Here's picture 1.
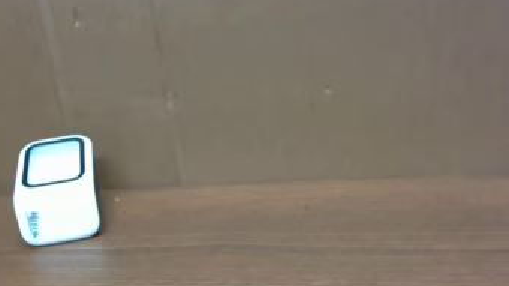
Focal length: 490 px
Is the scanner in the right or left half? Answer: left
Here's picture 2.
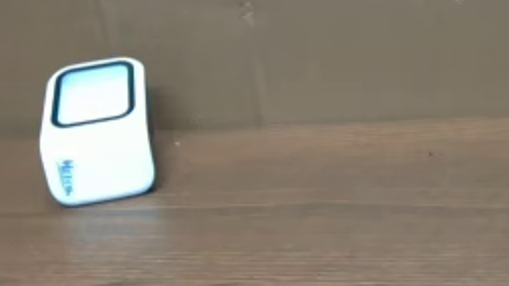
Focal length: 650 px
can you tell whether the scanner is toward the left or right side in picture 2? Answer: left
